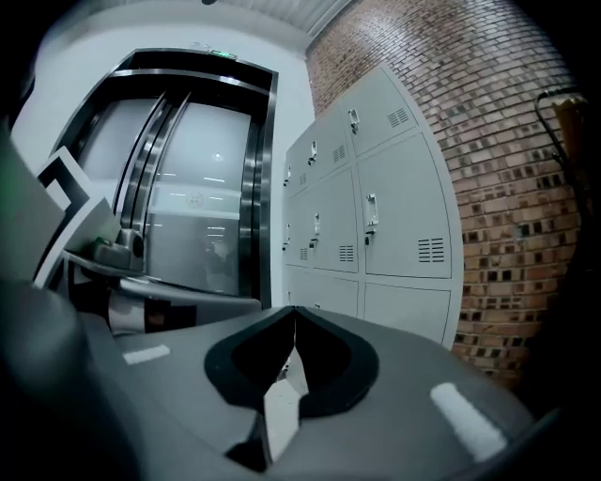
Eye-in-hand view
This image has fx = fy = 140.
> From this vantage point, how far off is the surface at (393, 133)? In inches, please.
14
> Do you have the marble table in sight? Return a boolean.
false
> Depth to the surface at (229, 188), please. In inches, please.
40
